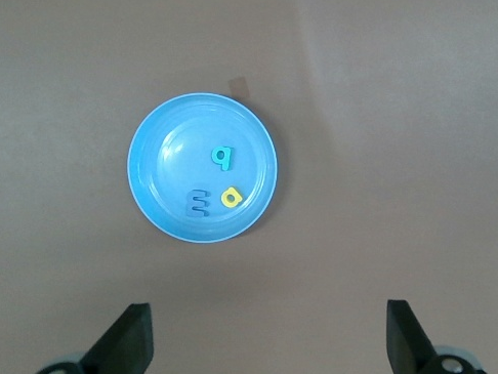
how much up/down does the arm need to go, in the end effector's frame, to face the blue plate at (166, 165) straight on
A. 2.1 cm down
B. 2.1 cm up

B

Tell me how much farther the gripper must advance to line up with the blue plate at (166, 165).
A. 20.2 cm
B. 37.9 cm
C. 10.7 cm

B

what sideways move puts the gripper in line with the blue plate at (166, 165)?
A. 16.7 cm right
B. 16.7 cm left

B

